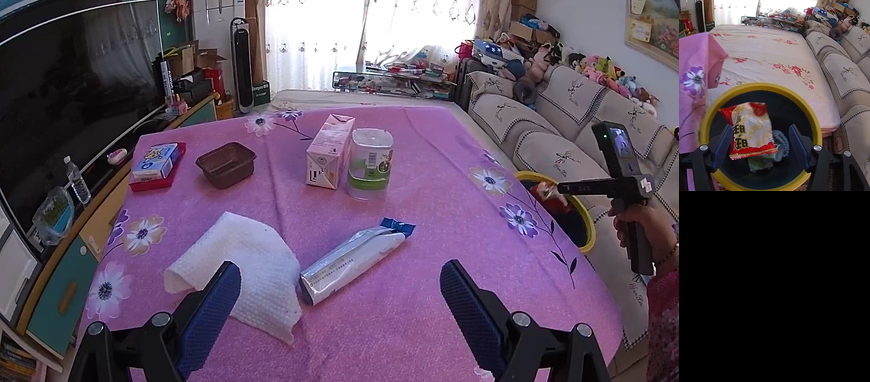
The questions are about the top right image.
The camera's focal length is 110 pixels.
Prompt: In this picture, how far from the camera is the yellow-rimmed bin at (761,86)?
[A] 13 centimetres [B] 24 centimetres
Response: B

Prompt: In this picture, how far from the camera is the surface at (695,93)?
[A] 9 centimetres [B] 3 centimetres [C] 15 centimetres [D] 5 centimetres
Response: C

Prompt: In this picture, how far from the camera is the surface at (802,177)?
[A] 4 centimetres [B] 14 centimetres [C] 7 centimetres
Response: B

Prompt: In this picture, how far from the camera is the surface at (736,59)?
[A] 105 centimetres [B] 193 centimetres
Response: A

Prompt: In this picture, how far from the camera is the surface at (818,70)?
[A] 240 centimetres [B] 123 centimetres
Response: B

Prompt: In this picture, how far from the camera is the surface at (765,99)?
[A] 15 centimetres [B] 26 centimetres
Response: B

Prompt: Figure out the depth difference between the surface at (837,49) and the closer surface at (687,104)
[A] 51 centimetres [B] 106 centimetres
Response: B

